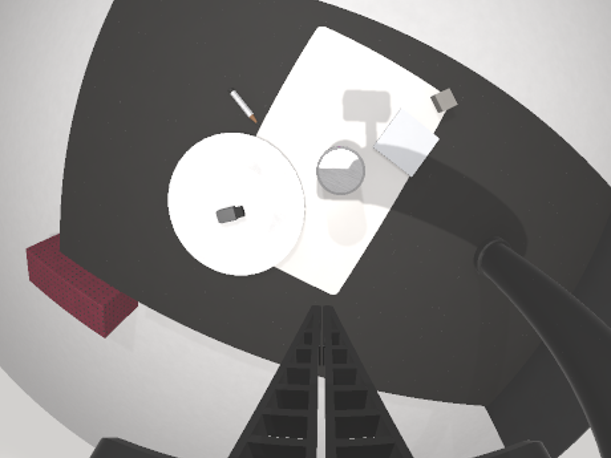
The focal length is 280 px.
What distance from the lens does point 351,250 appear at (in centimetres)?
52.6

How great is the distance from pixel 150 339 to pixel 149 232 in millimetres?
1311

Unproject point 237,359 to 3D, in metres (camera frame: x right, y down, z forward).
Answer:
(-0.393, 0.730, 1.461)

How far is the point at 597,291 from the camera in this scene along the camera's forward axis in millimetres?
433

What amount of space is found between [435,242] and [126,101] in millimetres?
692

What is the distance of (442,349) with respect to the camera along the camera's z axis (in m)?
0.58

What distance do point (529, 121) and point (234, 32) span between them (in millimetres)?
602

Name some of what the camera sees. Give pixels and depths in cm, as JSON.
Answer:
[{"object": "plug", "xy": [230, 214], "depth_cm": 50.6}, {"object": "block", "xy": [444, 100], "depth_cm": 41.0}, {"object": "can", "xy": [340, 170], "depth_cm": 36.6}, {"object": "plate", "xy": [237, 183], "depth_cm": 50.3}, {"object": "pencil", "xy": [242, 104], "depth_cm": 45.6}, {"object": "tile", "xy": [405, 142], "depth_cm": 45.4}]

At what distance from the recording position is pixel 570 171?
1.421ft

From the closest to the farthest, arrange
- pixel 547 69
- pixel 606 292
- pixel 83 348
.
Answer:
1. pixel 606 292
2. pixel 547 69
3. pixel 83 348

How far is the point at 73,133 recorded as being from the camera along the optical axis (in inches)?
19.80

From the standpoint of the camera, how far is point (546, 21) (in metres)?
0.79

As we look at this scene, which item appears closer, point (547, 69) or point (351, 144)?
point (351, 144)

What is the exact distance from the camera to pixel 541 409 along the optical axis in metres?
0.45

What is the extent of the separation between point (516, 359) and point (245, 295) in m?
0.75

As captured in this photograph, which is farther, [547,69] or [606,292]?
[547,69]

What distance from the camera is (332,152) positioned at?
1.181ft

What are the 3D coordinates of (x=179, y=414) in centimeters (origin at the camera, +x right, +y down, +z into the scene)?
(-98.3, 141.6, 171.8)
